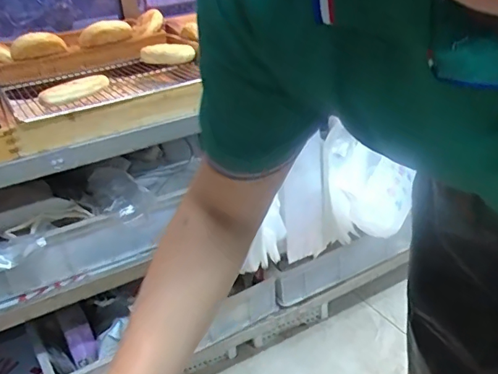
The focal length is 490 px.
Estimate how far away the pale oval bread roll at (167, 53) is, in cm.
107.4
